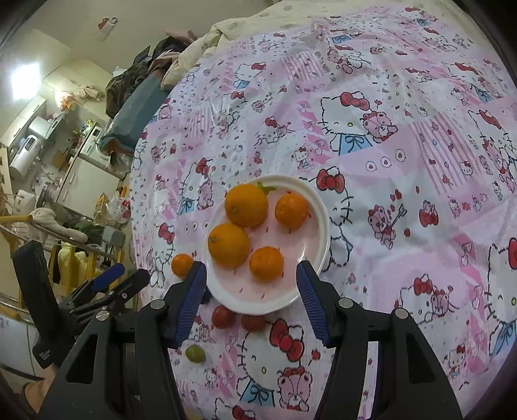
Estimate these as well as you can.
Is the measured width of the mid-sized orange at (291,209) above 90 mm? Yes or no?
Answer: No
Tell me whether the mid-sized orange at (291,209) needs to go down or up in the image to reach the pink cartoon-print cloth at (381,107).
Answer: Up
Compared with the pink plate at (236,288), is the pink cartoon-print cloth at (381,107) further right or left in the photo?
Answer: Right
